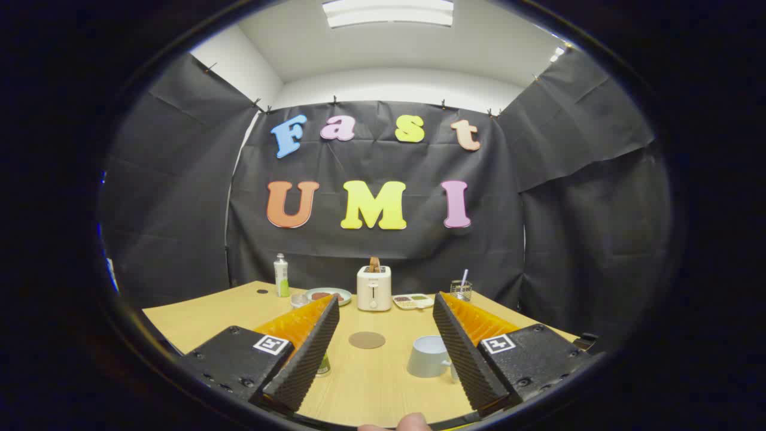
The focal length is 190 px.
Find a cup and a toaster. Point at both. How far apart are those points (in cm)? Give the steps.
Cup: at (429, 356), depth ~ 22.5 cm
Toaster: at (374, 288), depth ~ 61.3 cm
Gap in the image plane ~ 11.4 cm
Depth gap = 61.3 - 22.5 = 38.8 cm
Distance = sqrt(gap in the image plane**2 + depth gap**2) = sqrt(11.4**2 + 38.8**2) = 40.4 cm
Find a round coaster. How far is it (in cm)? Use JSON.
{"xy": [367, 340], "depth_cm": 38.9}
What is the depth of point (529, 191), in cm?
92.0
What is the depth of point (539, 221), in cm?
84.4
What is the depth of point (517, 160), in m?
0.98
